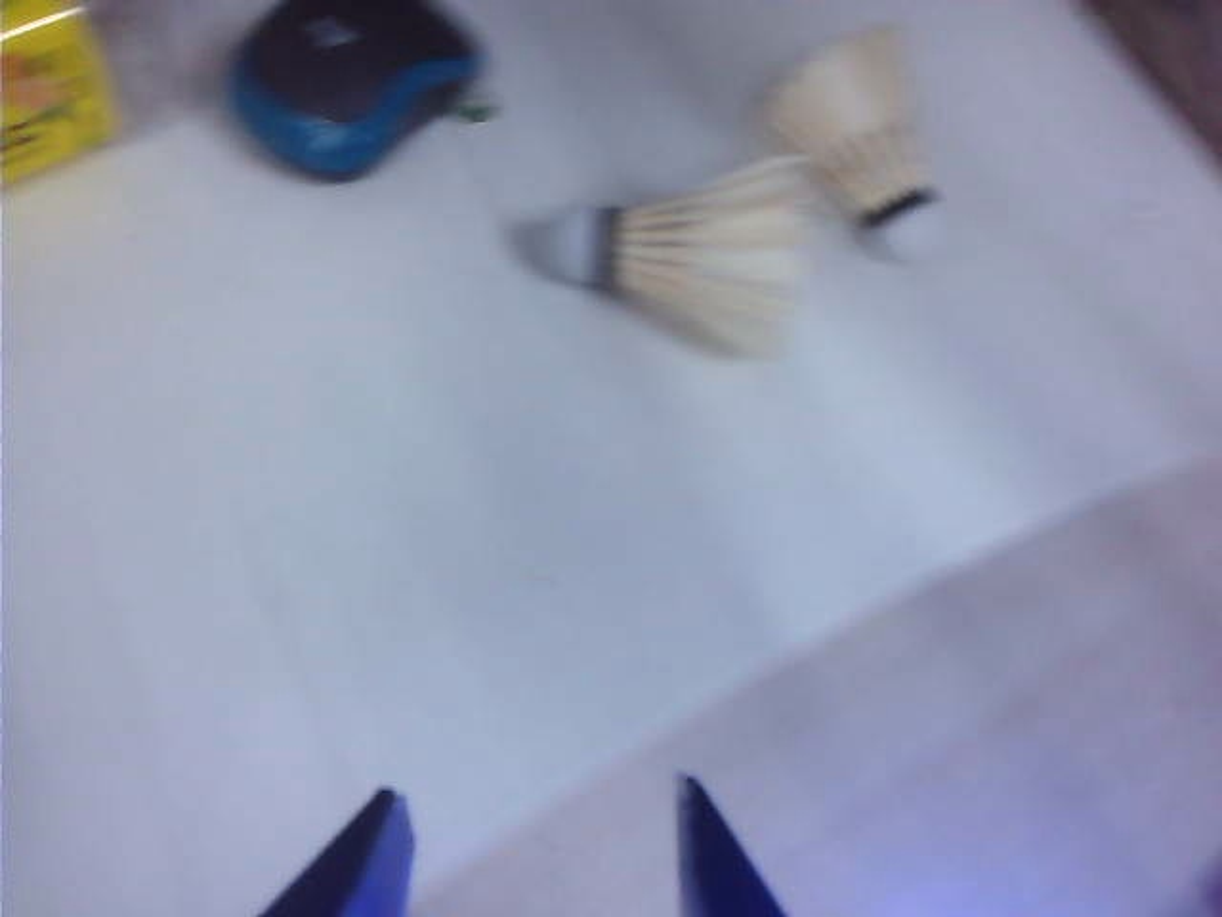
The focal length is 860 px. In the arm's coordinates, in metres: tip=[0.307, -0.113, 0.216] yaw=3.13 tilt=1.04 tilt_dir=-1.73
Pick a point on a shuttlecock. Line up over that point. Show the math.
Shuttlecock: pixel (842, 113)
Spot straight below the gripper: (432, 886)
Offset right in the image ≈ 0.115 m
Offset up in the image ≈ 0.270 m
Image right, in the arm's axes = (cos(yaw), sin(yaw)) = (cos(3.13), sin(3.13)) = (-1.000, 0.012)
Image up, in the arm's axes = (-sin(yaw), cos(yaw)) = (-0.012, -1.000)
Move = offset right * image right + offset up * image up = 0.115 * (-1.000, 0.012) + 0.270 * (-0.012, -1.000) = (-0.118, -0.269) m
Goal = tip + move = (0.307, -0.113) + (-0.118, -0.269) = (0.189, -0.382) m
Length of the move = sqrt((-0.118)^2 + (-0.269)^2) = 0.294 m
Lined up before moving (within 0.02 m)? 0.294 >= 0.02, so no
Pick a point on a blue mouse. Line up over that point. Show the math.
Blue mouse: pixel (337, 77)
Spot straight below the gripper: (432, 886)
Offset right in the image ≈ -0.064 m
Offset up in the image ≈ 0.224 m
Image right, in the arm's axes = (cos(yaw), sin(yaw)) = (cos(3.13), sin(3.13)) = (-1.000, 0.012)
Image up, in the arm's axes = (-sin(yaw), cos(yaw)) = (-0.012, -1.000)
Move = offset right * image right + offset up * image up = -0.064 * (-1.000, 0.012) + 0.224 * (-0.012, -1.000) = (0.061, -0.225) m
Goal = tip + move = (0.307, -0.113) + (0.061, -0.225) = (0.368, -0.338) m
Length of the move = sqrt(0.061^2 + (-0.225)^2) = 0.233 m
Lined up before moving (within 0.02 m)? 0.233 >= 0.02, so no
